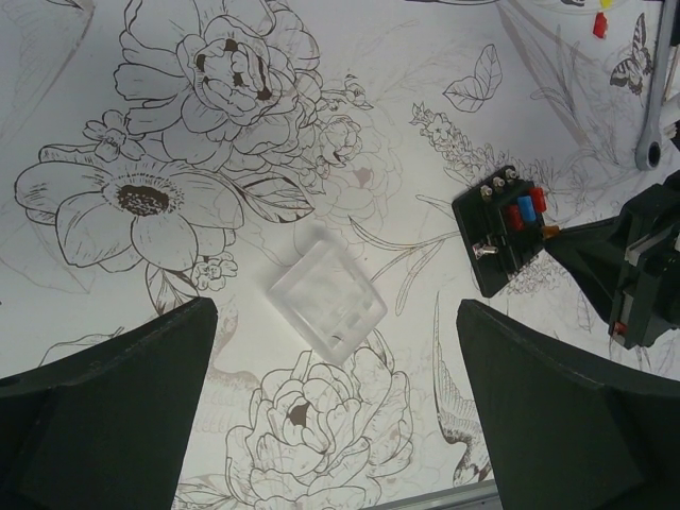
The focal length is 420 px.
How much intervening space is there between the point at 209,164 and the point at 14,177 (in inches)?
3.30

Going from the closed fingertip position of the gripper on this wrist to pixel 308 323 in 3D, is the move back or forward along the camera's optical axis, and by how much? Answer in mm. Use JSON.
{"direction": "forward", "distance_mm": 94}

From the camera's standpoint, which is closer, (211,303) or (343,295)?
(211,303)

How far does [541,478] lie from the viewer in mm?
88

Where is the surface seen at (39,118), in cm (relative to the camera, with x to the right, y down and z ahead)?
(-13.2, -6.0, 18.0)

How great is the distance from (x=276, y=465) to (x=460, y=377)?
15.6 centimetres

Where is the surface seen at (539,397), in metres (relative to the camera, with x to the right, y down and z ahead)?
(0.043, 0.030, 0.089)

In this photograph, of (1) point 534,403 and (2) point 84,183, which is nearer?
(1) point 534,403

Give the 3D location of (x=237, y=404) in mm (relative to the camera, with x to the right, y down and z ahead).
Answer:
(-59, 84, 236)

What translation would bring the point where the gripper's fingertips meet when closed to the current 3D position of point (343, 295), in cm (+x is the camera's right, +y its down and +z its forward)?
(0.8, 0.5, 9.7)

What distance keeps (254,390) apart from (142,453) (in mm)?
149

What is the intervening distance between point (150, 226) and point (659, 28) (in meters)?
0.531

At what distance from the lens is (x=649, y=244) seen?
0.196 metres

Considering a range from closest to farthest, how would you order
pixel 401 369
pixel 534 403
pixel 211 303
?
pixel 534 403, pixel 211 303, pixel 401 369

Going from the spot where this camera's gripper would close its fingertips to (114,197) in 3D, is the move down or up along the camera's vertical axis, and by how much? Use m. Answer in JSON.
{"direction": "up", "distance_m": 0.046}

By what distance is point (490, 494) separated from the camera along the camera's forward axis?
360mm

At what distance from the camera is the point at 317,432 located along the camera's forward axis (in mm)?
265

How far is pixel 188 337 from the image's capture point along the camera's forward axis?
0.123 m

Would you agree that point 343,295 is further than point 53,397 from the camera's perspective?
Yes

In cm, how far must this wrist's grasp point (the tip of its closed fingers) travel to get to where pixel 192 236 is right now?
10.1

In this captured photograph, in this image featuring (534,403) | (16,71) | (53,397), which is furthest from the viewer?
(16,71)

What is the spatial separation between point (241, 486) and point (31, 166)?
200 mm

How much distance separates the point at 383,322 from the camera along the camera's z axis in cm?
28.3

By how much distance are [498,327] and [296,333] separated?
0.157 metres

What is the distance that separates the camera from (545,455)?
0.087 meters

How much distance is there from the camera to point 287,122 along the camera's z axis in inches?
9.32

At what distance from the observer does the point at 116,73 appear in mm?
193
